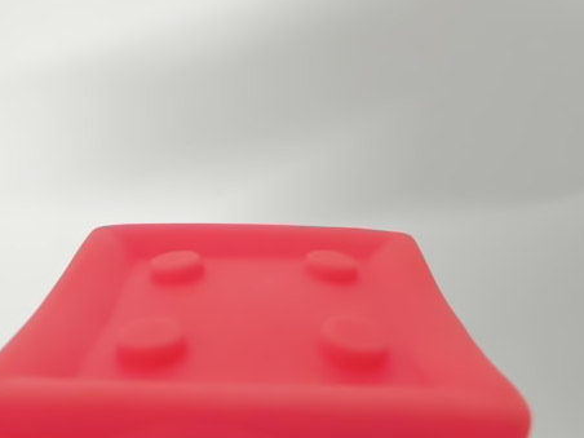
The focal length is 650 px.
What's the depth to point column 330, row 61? roughly 207 mm
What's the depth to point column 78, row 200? roughly 215 mm
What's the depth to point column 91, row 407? roughly 64 mm
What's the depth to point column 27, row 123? roughly 207 mm
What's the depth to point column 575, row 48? roughly 209 mm
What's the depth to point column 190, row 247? roughly 97 mm
